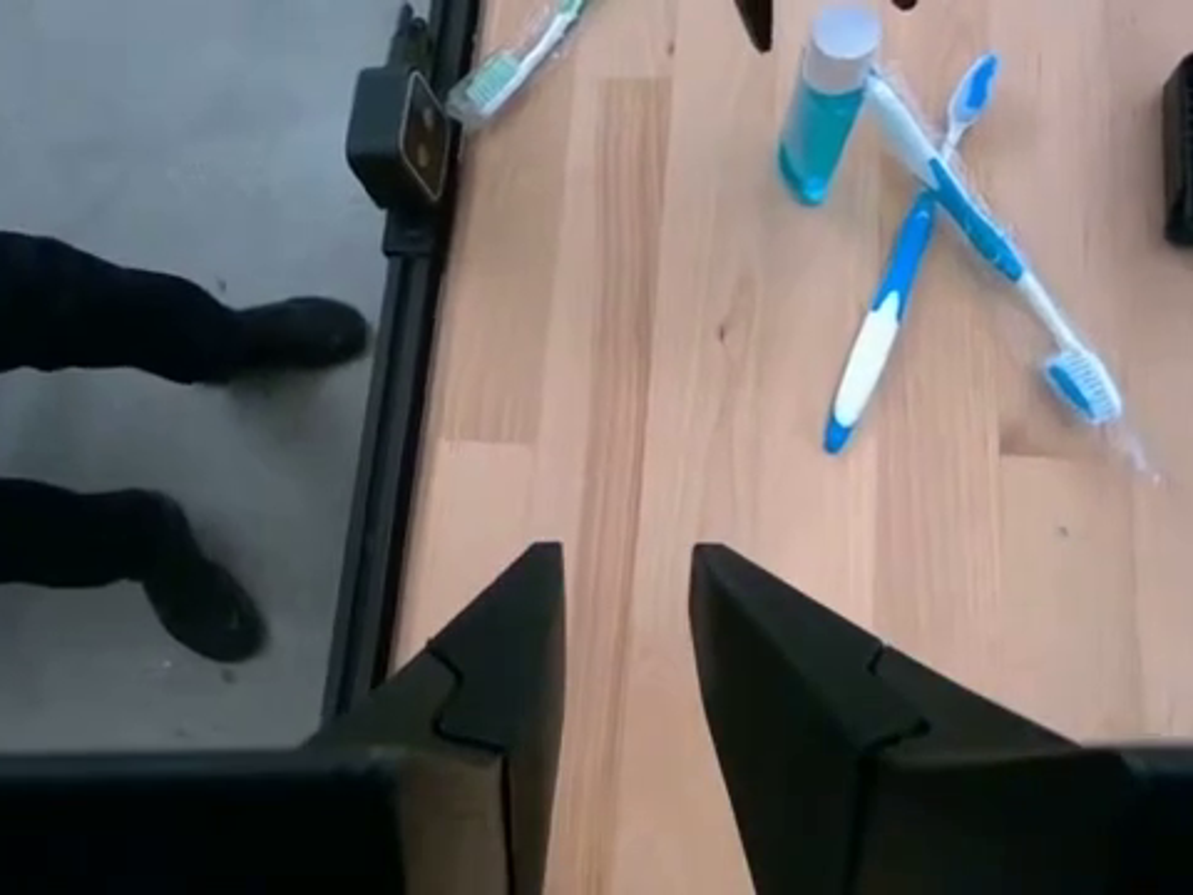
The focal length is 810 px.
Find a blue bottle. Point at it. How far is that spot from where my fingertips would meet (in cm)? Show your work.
Where the fingertips would meet: at (639, 577), depth: about 10.9 cm
Blue bottle: at (843, 45), depth: about 26.7 cm
Forward = object depth - fingertip depth = 26.7 - 10.9 = 15.8 cm
Right of the fingertips: about 8.4 cm
Down from the fingertips: about -15.0 cm
Straight-line distance = sqrt(forward^2 + right^2 + down^2) = sqrt(15.8^2 + 8.4^2 + (-15.0)^2) = 23.3 cm
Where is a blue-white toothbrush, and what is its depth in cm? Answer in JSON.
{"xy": [970, 98], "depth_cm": 34.3}
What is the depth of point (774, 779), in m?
0.08
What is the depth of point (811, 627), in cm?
7.9
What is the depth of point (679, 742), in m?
0.31
